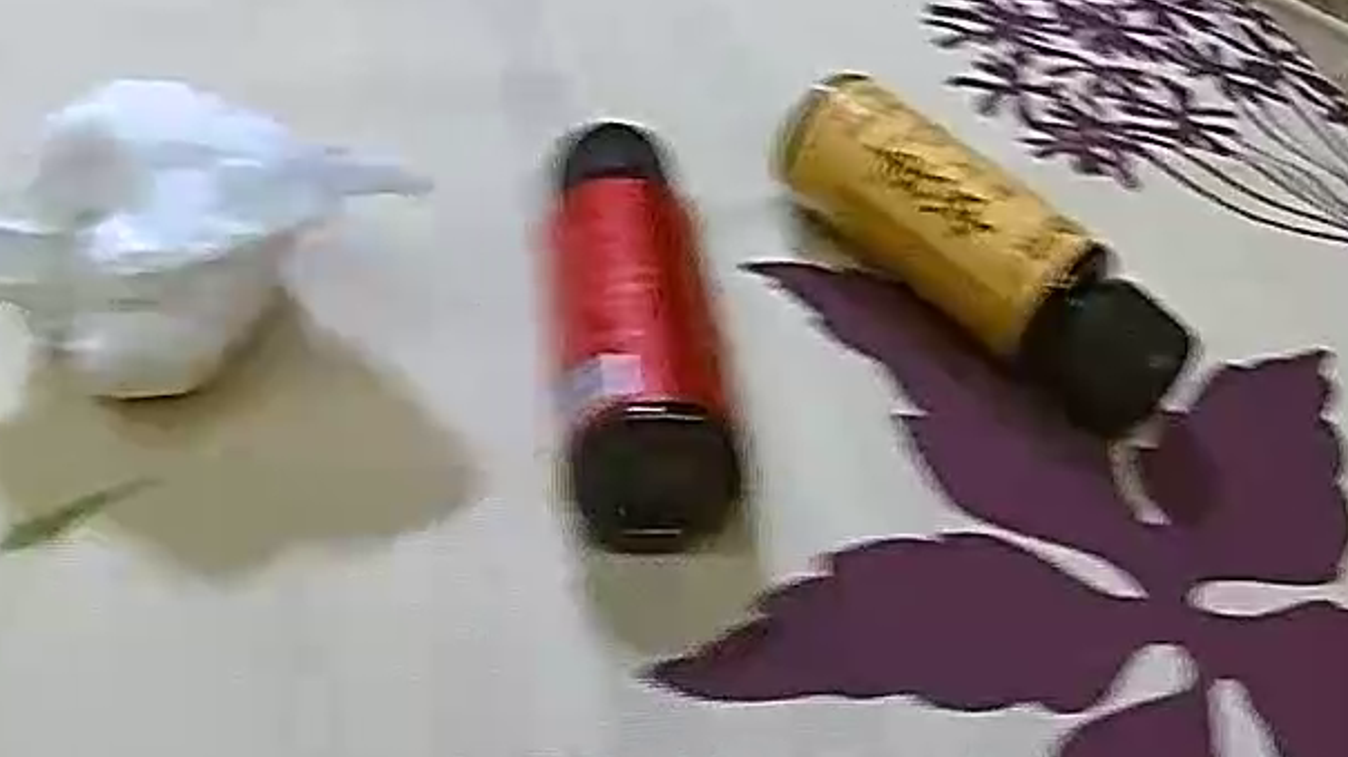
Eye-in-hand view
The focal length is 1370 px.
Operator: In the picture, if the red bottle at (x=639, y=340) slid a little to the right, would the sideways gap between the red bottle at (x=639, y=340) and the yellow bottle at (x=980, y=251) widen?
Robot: no
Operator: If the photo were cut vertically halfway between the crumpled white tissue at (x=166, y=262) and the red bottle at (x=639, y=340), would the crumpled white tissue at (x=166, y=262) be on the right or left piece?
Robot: left
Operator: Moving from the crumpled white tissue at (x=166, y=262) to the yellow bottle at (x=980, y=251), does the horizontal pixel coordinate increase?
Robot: yes
